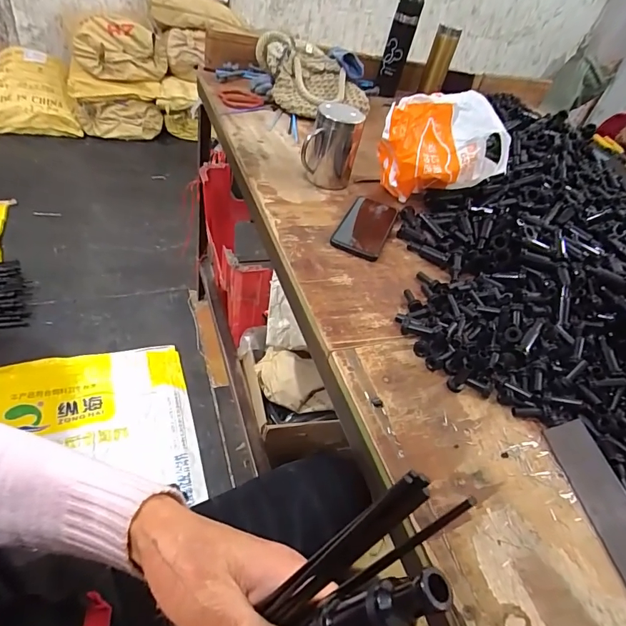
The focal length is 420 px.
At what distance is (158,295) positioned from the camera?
1446mm

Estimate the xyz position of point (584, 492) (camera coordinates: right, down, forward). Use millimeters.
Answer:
(257, 170, 399)

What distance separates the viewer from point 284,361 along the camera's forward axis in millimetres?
1013

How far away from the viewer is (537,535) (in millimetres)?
369

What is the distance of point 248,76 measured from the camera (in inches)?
40.27

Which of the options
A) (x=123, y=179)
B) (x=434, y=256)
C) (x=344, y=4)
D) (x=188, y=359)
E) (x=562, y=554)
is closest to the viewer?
(x=562, y=554)

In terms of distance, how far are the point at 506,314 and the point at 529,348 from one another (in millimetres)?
52

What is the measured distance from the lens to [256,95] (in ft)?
3.135

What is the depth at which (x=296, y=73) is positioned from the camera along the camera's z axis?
947mm

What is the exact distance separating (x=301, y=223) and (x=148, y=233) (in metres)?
1.197

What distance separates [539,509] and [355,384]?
0.202m

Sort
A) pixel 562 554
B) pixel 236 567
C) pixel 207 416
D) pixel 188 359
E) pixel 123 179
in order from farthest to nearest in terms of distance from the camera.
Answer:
pixel 123 179 > pixel 188 359 > pixel 207 416 > pixel 562 554 > pixel 236 567

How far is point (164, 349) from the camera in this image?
1.290m

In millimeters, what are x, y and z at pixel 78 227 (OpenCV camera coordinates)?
(-912, -332, 1636)

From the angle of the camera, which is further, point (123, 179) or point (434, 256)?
point (123, 179)

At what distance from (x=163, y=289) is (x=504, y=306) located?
1.199m

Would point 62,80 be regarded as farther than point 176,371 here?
Yes

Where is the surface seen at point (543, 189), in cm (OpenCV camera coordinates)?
(40.4, -21.7, 73.8)

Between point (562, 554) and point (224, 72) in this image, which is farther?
point (224, 72)

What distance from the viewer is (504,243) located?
622 millimetres

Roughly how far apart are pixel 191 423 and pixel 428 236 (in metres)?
0.833

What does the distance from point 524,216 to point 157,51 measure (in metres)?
1.802

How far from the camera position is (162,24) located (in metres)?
1.865
